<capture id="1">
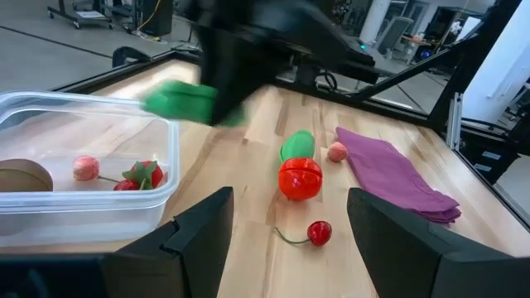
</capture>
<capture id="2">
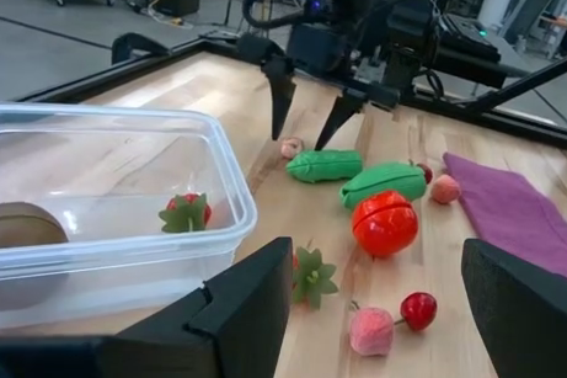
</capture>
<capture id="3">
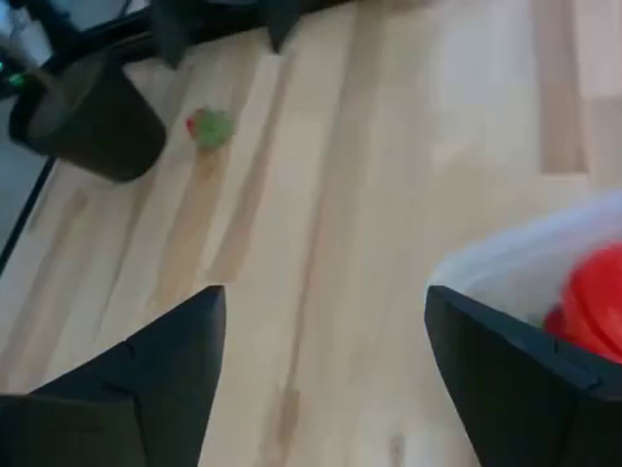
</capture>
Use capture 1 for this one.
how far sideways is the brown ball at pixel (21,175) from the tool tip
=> Left: 20.2 centimeters
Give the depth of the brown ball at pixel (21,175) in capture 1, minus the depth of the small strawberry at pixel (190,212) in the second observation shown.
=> -7.6 centimeters
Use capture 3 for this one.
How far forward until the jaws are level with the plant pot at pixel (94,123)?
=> 27.4 centimeters
